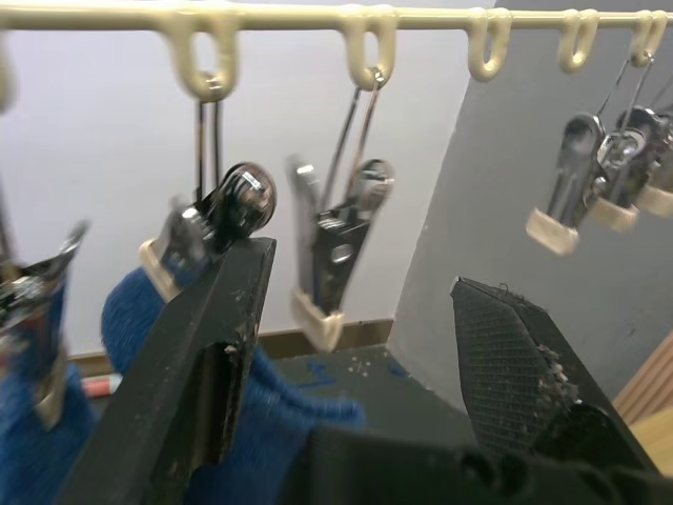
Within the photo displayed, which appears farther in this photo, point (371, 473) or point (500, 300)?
point (500, 300)

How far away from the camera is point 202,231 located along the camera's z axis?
4.10 inches

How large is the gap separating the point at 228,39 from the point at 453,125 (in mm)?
927

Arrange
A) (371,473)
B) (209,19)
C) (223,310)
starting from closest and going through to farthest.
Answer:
1. (371,473)
2. (223,310)
3. (209,19)

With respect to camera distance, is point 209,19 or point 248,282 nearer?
point 248,282

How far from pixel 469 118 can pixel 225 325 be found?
3.089 feet

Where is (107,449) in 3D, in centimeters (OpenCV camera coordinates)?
(-3.4, 2.9, 6.0)

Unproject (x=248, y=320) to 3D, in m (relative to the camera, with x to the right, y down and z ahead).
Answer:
(-0.015, 0.011, 0.070)

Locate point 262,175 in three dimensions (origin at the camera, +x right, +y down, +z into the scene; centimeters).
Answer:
(-2.0, -2.1, 11.2)

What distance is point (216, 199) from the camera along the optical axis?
10.6 centimetres

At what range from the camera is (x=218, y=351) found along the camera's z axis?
0.217 feet

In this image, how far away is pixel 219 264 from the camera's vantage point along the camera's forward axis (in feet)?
0.29

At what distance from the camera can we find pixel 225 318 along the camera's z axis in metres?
0.07

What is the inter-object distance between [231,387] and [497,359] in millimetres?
52

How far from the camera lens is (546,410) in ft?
0.22

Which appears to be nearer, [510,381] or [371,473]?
[371,473]

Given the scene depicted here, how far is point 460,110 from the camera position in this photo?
0.93m

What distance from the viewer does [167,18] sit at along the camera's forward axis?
0.339ft

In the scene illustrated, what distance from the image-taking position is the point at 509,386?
7.7 centimetres

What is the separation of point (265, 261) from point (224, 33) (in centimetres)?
6.6

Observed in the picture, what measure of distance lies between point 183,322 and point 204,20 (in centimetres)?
8.2

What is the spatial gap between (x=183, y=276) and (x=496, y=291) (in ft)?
0.26

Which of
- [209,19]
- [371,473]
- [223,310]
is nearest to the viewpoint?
[371,473]
